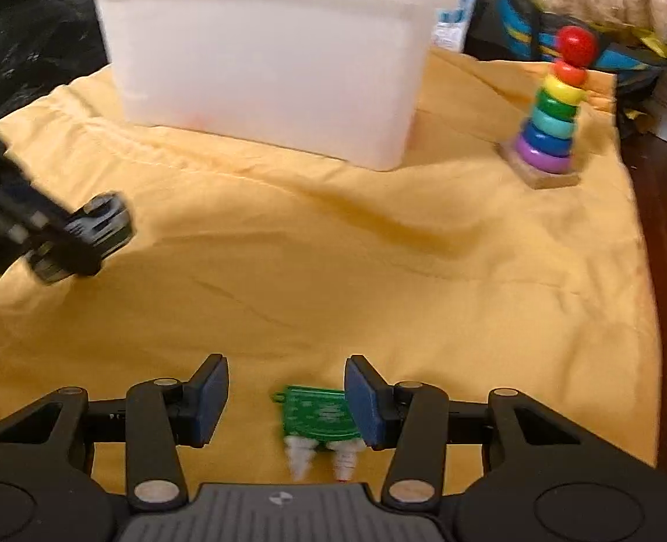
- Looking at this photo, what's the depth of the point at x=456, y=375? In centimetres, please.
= 19.4
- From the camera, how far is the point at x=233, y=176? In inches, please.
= 11.1
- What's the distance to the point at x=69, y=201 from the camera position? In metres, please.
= 0.252
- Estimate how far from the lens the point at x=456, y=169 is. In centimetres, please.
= 31.4
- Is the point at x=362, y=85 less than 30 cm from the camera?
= Yes
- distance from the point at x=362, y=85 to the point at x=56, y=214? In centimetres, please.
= 19.4
